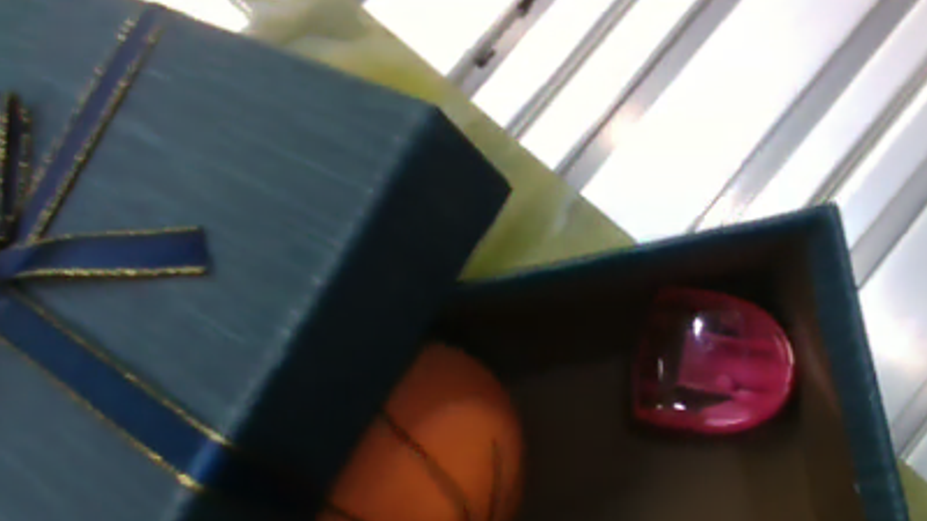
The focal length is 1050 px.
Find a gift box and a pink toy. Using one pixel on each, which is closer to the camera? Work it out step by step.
Gift box: pixel (135, 369), depth ≈ 19.0 cm
Pink toy: pixel (712, 367), depth ≈ 26.6 cm
Depths: 19.0 < 26.6
Answer: gift box
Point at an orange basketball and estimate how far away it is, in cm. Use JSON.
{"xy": [422, 503], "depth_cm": 22.3}
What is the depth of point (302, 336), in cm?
18.0
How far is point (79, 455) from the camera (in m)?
0.188
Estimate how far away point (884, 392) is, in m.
0.296
